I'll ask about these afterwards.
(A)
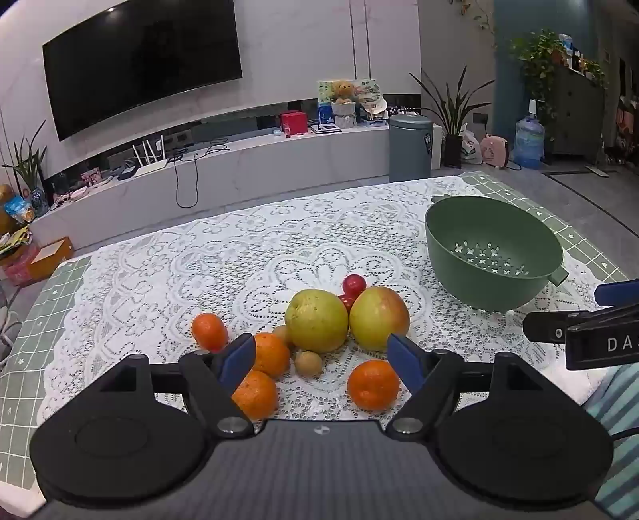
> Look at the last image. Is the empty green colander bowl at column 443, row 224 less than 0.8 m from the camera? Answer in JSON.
{"result": true}
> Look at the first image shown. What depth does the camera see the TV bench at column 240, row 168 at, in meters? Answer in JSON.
{"result_m": 1.52}
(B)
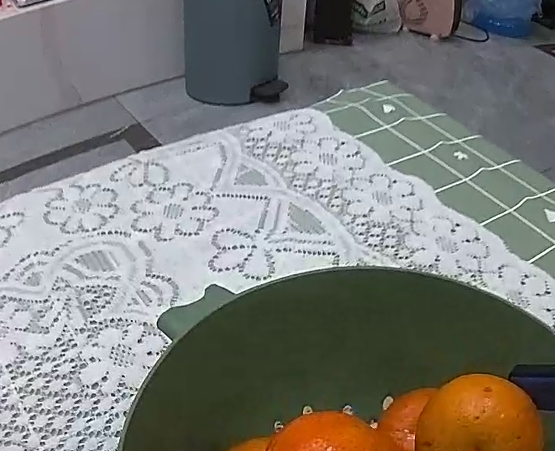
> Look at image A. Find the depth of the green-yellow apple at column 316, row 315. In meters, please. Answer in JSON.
{"result_m": 0.28}
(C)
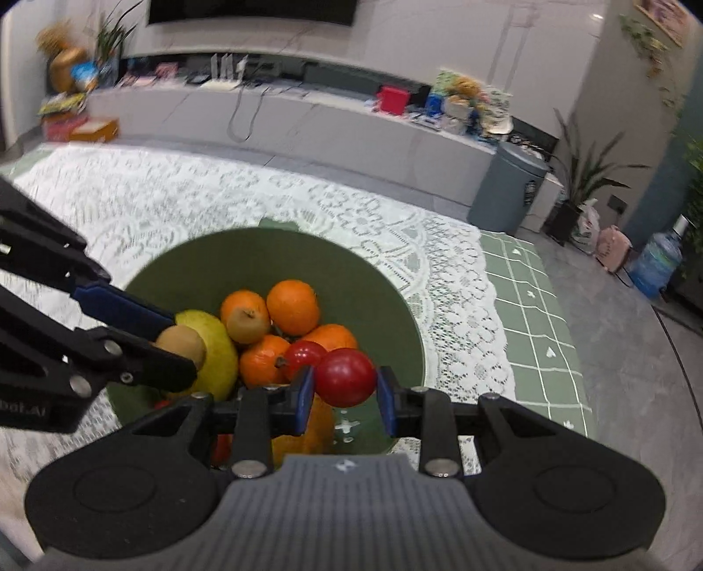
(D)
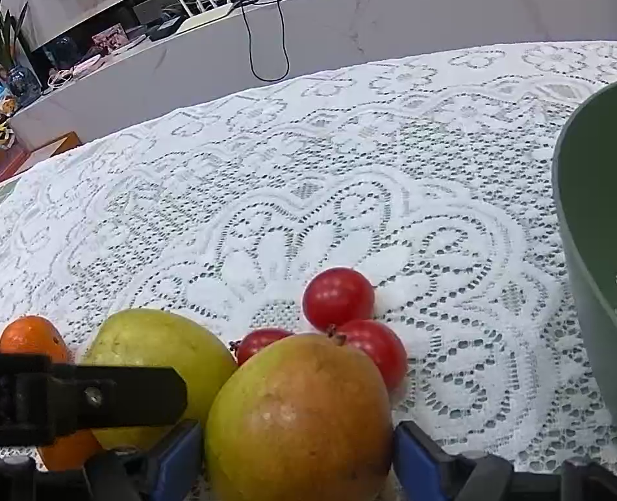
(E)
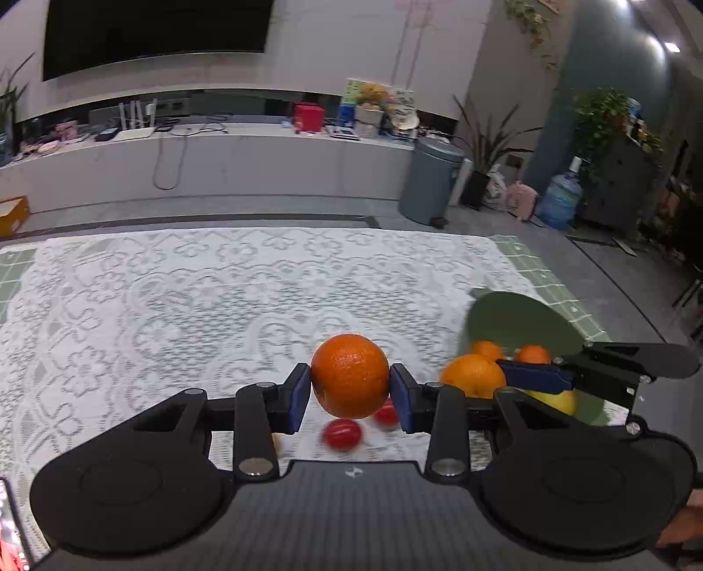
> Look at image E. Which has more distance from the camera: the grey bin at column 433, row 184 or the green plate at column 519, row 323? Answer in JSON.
{"result": "grey bin"}
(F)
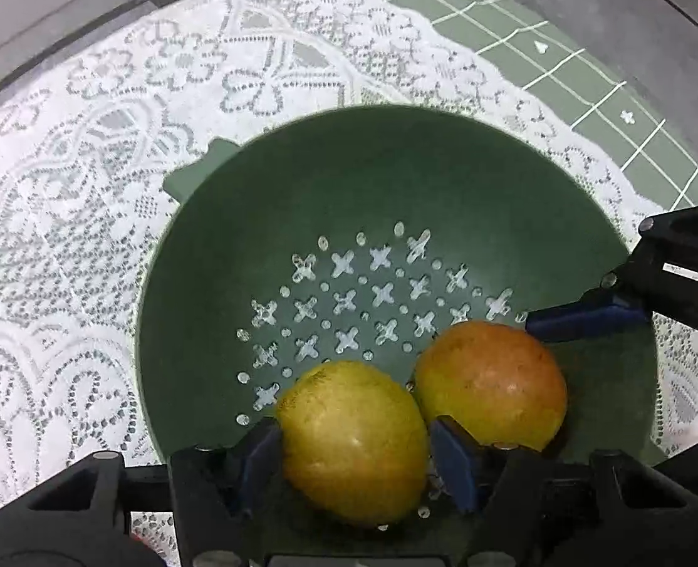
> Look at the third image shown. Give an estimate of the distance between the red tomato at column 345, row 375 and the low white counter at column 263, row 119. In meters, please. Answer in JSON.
{"result_m": 1.56}
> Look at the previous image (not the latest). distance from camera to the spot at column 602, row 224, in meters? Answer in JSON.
{"result_m": 2.37}
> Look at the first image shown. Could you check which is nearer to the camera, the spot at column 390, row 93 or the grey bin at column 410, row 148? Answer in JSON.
{"result": "grey bin at column 410, row 148"}
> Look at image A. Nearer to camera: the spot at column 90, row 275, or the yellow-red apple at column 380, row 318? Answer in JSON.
{"result": "yellow-red apple at column 380, row 318"}
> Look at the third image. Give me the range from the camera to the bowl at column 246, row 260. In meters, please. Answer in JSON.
{"result_m": 0.25}
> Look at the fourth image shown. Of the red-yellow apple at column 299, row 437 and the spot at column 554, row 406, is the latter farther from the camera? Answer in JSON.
{"result": true}
